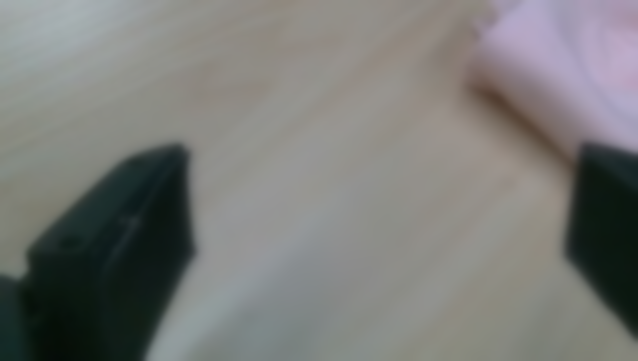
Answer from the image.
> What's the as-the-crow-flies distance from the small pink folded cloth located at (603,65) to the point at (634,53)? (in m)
They're about 0.023 m apart.
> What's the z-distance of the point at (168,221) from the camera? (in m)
The camera is 0.085 m from the point at (168,221).
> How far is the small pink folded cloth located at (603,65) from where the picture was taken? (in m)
I'd estimate 0.197 m.
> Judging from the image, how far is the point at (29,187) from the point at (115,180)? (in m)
Roughly 0.098 m in a straight line.
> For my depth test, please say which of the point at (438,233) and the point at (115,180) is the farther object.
That would be the point at (438,233).
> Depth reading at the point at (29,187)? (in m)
Its depth is about 0.159 m.
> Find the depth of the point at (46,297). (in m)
Approximately 0.064 m.
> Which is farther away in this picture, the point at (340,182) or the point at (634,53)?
I'd go with the point at (634,53).
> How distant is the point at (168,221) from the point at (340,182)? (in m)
Best guess: 0.095 m.
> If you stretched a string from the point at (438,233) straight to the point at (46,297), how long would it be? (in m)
Somewhere around 0.128 m.
